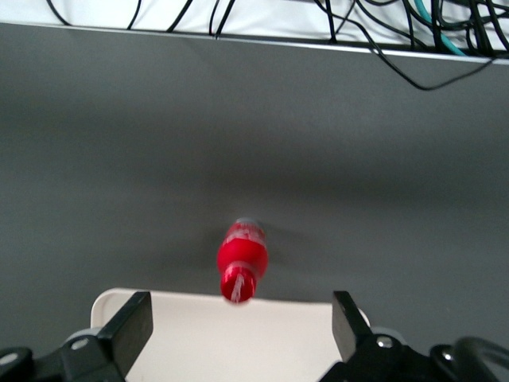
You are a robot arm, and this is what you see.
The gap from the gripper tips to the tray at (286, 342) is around 12 in.
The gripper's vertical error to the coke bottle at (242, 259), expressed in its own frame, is 1 in down.
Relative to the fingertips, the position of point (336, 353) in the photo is lower.
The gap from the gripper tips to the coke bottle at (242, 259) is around 5 in.
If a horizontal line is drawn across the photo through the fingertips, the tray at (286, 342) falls below it.
